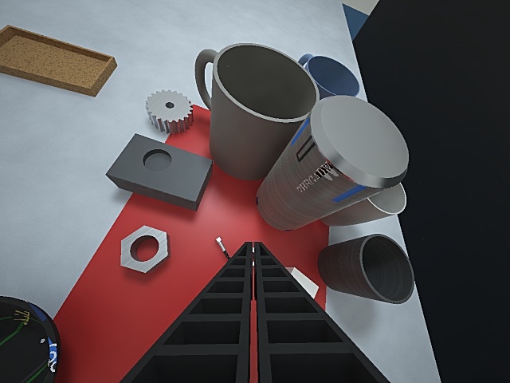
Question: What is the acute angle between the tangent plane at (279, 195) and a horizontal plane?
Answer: approx. 90 deg

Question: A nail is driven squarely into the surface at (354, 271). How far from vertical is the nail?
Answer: approx. 88 deg

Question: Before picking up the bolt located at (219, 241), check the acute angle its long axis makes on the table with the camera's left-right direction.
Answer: approx. 56 deg

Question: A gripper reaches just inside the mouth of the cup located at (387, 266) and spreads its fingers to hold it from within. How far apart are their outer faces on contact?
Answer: approx. 4.7 cm

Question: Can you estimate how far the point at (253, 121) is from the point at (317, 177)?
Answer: approx. 6.3 cm

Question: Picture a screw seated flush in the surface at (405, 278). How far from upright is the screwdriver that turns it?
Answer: approx. 88 deg

